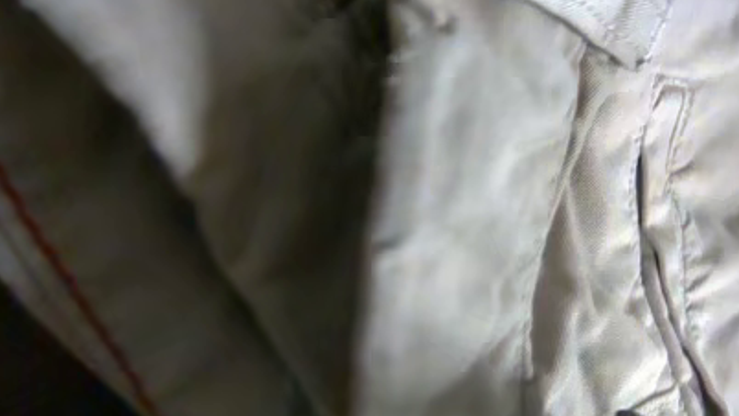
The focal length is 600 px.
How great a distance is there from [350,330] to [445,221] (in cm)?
2.2

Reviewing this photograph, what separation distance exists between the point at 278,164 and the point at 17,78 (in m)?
0.037

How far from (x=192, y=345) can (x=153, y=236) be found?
18mm

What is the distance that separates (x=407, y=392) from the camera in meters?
0.092

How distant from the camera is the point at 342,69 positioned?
0.103m

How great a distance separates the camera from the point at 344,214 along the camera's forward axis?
98mm

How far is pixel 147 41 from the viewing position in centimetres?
8.9

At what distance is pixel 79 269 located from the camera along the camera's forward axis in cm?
9.0

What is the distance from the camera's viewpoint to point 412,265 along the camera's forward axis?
0.089 metres

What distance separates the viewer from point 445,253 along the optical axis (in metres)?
0.093

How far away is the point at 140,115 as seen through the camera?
87 mm

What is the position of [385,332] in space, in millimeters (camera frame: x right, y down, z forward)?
(2, 18, 88)

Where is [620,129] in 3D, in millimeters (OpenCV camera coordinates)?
(59, -18, 136)

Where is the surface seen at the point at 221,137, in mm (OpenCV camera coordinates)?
(-22, -11, 94)

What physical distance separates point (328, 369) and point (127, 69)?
52mm

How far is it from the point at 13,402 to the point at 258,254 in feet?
0.123

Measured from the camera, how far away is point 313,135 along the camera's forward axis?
10.0 cm

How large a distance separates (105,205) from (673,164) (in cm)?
14.2
